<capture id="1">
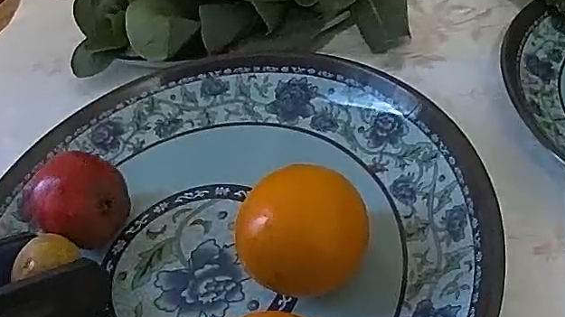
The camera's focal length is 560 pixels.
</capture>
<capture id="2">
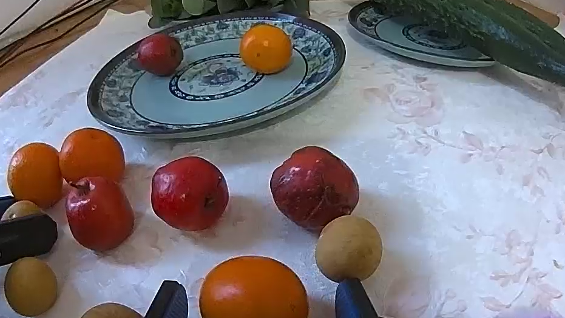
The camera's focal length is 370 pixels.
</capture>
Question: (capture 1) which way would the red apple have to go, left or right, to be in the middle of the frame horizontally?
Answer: Right.

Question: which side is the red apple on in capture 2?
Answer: Left.

